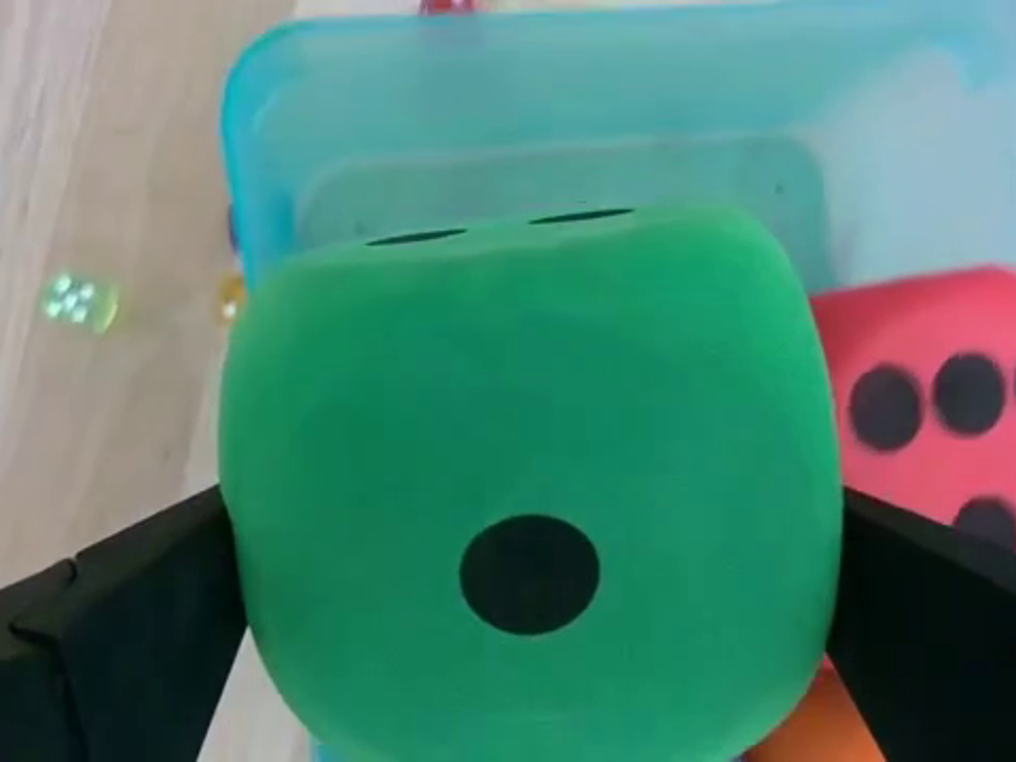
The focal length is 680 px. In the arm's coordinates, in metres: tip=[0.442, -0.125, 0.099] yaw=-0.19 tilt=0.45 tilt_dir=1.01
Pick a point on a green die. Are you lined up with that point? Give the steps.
Green die: pixel (528, 443)
Spot straight below the gripper: (520, 498)
Gap right in the picture ≈ -0.008 m
Gap up in the picture ≈ 0.010 m
Picture right, in the arm's axes = (cos(yaw), sin(yaw)) = (cos(-0.19), sin(-0.19)) = (0.982, -0.189)
Picture up, in the arm's axes = (-sin(yaw), cos(yaw)) = (0.189, 0.982)
Move = gap right · picture right + gap up · picture up = -0.008 · (0.982, -0.189) + 0.010 · (0.189, 0.982) = (-0.006, 0.011) m
New position = tip + move = (0.442, -0.125) + (-0.006, 0.011) = (0.436, -0.114) m
Distance to move = √((-0.006)² + 0.011²) = 0.013 m
Lined up (within 0.02 m)? 0.013 < 0.02, so yes
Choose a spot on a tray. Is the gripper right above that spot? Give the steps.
Tray: pixel (623, 106)
Spot straight below the gripper: (520, 498)
Gap right in the picture ≈ 0.057 m
Gap up in the picture ≈ 0.111 m
Picture right, in the arm's axes = (cos(yaw), sin(yaw)) = (cos(-0.19), sin(-0.19)) = (0.982, -0.189)
Picture up, in the arm's axes = (-sin(yaw), cos(yaw)) = (0.189, 0.982)
Move = gap right · picture right + gap up · picture up = 0.057 · (0.982, -0.189) + 0.111 · (0.189, 0.982) = (0.077, 0.098) m
New position = tip + move = (0.442, -0.125) + (0.077, 0.098) = (0.519, -0.027) m
Distance to move = √(0.077² + 0.098²) = 0.125 m
Lined up (within 0.02 m)? 0.125 ≥ 0.02, so no
